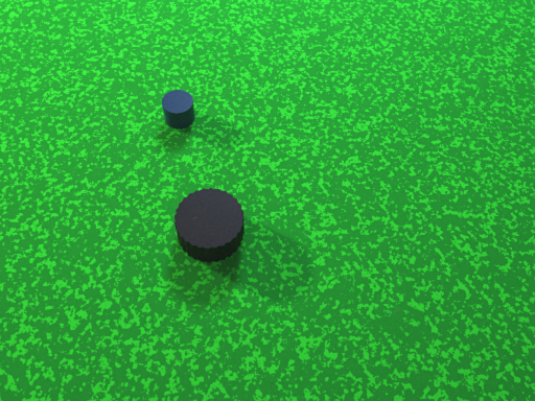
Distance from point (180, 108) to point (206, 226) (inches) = 5
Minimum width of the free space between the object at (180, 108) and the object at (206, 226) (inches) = 3
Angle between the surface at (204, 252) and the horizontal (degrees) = 89
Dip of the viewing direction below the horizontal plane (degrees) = 58
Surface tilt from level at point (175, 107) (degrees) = 2
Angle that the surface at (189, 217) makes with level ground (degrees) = 0
